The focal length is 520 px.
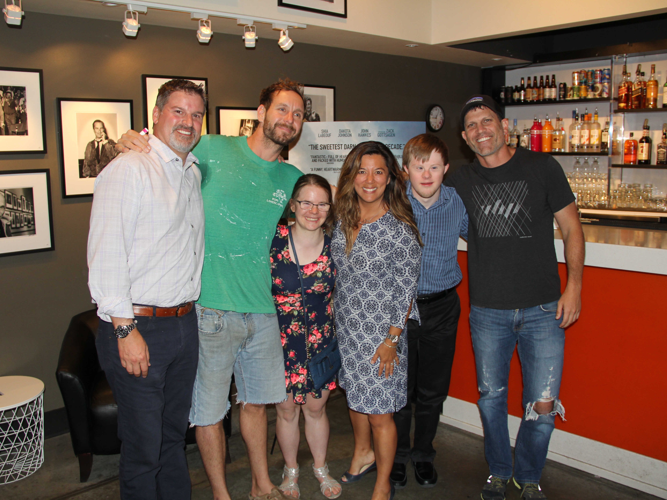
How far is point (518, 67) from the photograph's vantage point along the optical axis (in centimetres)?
628

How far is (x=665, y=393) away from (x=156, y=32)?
3.84 metres

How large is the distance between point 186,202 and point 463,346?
6.69ft

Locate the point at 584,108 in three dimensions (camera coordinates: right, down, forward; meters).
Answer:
(2.93, -1.66, 6.08)

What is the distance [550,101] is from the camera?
6.08m

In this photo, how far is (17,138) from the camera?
3.17m

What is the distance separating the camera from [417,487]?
2.72 m

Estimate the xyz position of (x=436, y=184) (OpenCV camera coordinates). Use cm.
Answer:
(48, -31, 244)

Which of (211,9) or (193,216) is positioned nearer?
(193,216)

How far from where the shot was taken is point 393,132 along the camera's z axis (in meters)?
3.63

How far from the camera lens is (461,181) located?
2555 mm

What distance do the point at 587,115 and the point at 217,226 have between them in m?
4.87

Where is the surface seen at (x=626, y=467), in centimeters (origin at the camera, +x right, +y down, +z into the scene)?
(152, 112, 269)

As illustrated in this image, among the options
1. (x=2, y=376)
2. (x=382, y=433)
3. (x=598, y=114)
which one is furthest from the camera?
(x=598, y=114)

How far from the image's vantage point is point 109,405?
2.79m

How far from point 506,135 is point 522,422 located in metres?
1.39

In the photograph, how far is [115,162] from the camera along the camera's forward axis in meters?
1.90

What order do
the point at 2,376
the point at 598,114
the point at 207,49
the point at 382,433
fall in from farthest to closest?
1. the point at 598,114
2. the point at 207,49
3. the point at 2,376
4. the point at 382,433

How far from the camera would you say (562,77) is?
622 centimetres

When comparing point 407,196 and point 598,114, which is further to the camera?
point 598,114

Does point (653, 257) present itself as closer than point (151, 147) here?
No

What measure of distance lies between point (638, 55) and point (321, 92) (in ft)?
11.3

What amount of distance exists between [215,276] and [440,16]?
3.82 m
